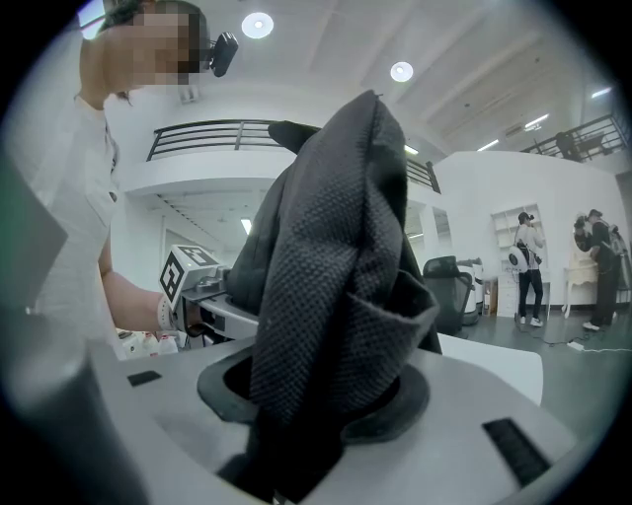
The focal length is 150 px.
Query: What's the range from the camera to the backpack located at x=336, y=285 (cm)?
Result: It's 5.5 centimetres away.
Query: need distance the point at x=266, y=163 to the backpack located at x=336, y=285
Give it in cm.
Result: Roughly 208.1 centimetres in a straight line.
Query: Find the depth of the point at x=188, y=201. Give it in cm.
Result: Estimated at 212.5 centimetres.
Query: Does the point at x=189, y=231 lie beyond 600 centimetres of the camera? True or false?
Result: false
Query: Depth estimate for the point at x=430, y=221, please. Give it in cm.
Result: It's 260.9 centimetres away.
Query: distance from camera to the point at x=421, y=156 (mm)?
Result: Roughly 3957 millimetres.
